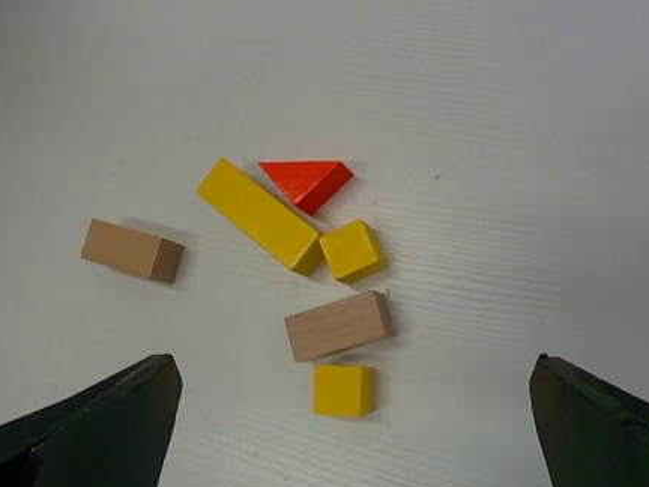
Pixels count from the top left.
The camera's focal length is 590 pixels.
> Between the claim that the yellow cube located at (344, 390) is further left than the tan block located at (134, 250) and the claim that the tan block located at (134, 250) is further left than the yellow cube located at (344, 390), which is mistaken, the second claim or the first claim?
the first claim
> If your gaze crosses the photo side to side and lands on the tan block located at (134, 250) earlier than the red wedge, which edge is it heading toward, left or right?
right
